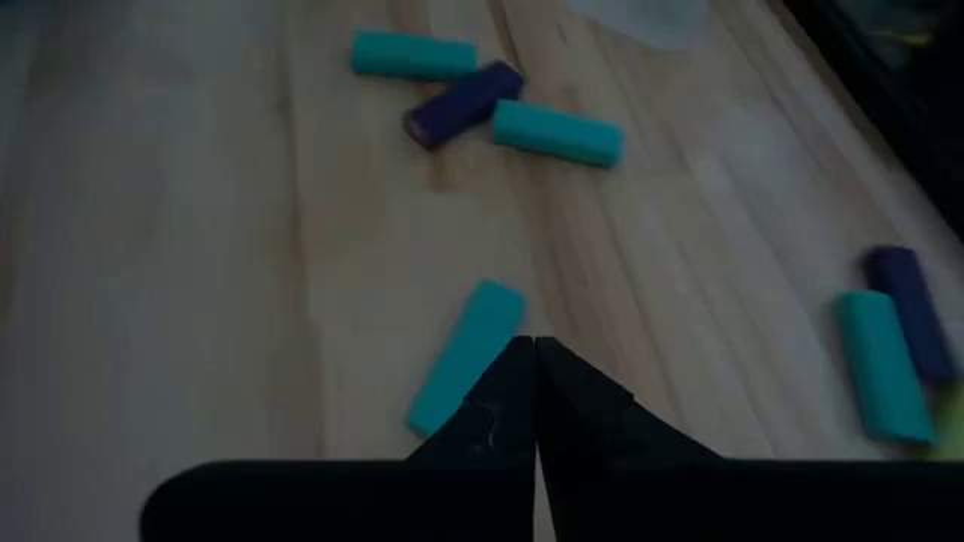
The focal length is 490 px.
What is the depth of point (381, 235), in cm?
25.1
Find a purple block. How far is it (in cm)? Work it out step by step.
Position in the image: (460, 107)
Edge pixels: (452, 85), (476, 122)
Apparent size = sqrt((476 - 452)^2 + (122 - 85)^2) = 44 px
Actual size ≈ 2.6 cm
Distance = focal length * actual size / apparent size = 490 * 2.6 / 44 = 29.0 cm
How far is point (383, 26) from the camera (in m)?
0.32
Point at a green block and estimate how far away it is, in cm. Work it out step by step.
Position in the image: (884, 377)
Edge pixels: (861, 290), (902, 440)
Apparent size = sqrt((902 - 861)^2 + (440 - 290)^2) = 156 px
Actual size ≈ 7.5 cm
Distance = focal length * actual size / apparent size = 490 * 7.5 / 156 = 23.6 cm
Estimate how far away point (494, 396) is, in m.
0.07
